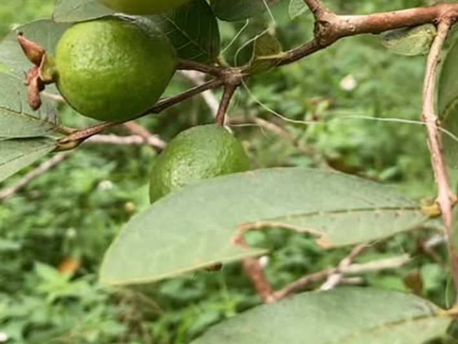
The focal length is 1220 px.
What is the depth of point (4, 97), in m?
0.43
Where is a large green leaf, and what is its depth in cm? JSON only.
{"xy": [253, 207], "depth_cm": 33.5}
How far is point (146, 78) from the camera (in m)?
0.40
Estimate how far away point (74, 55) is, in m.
0.40
